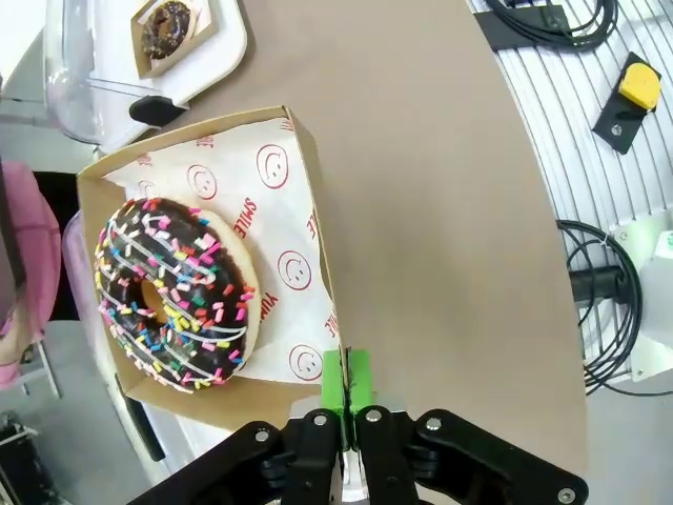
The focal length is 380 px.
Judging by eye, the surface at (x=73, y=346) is 214.0 centimeters from the camera.
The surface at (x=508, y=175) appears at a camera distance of 34.7 centimeters.
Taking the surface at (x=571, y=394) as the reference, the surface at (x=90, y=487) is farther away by 216.7 centimeters.
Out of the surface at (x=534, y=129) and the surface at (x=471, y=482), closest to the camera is the surface at (x=471, y=482).
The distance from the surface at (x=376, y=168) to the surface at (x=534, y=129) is 24.9 centimeters.
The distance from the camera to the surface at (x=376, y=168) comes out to 39.1 centimeters.
